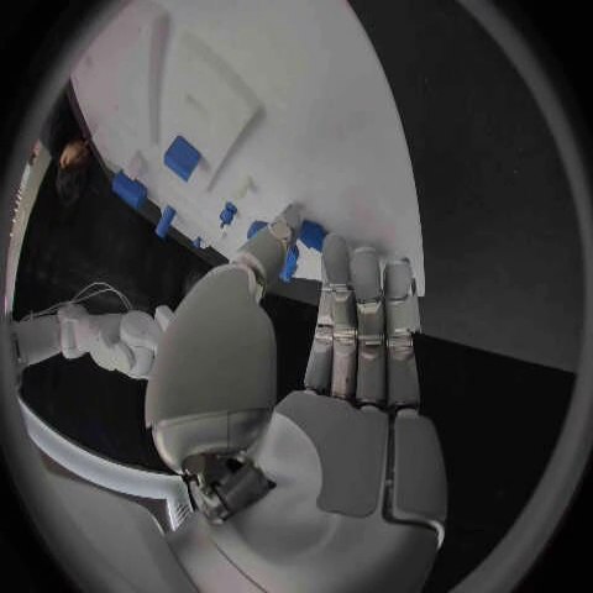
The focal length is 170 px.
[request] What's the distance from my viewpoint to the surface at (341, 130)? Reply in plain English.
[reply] The camera is separated from the surface at (341, 130) by 63 mm.
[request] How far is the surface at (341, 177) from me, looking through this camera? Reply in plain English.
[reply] The depth at the surface at (341, 177) is 87 mm.
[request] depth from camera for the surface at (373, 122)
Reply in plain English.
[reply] The photo places the surface at (373, 122) at a depth of 54 mm.
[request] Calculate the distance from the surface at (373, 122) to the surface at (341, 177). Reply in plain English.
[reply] The real-world distance between the surface at (373, 122) and the surface at (341, 177) is approximately 34 mm.
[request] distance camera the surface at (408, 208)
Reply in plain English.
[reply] The distance between the camera and the surface at (408, 208) comes out to 82 mm.
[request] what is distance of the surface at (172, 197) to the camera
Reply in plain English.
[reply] In camera coordinates, the surface at (172, 197) has a depth of 169 mm.
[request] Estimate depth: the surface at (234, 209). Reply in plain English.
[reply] Relative to the camera, the surface at (234, 209) sits at a depth of 154 mm.
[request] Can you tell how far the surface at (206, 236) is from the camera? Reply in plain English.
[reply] From where the picture was taken, the surface at (206, 236) is about 252 mm away.
